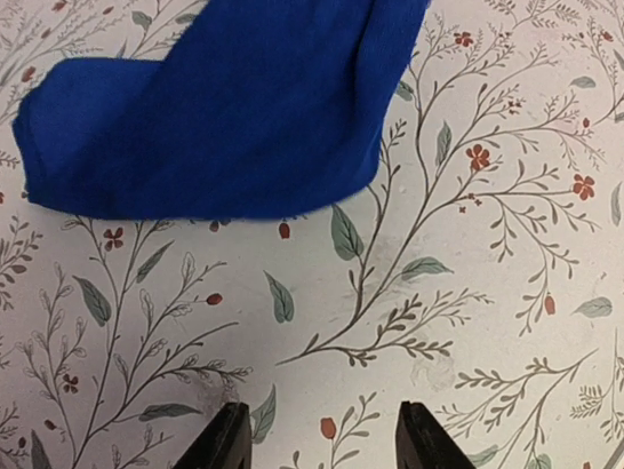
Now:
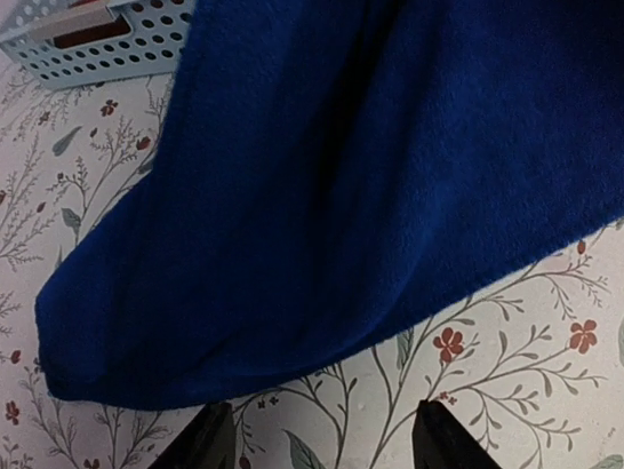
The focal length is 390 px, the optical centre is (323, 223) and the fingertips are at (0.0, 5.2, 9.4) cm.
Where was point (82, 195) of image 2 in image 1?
[157, 2]
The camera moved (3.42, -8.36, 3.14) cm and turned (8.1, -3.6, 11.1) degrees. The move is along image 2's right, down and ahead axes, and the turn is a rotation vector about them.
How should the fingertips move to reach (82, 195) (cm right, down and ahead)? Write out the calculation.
Match in image 1: (157, 2)
Lens distortion: too large to triangulate
Depth by eye ≈ 23.6 cm
Right of the camera ≈ -16.7 cm
Down from the camera ≈ -2.0 cm
From the fingertips = (right, down, depth) - fingertips = (-16.7, -2.0, 23.6) - (0.0, 5.2, 9.4) = (-16.7, -7.2, 14.2) cm
Would closing now pinch that exact spot? no
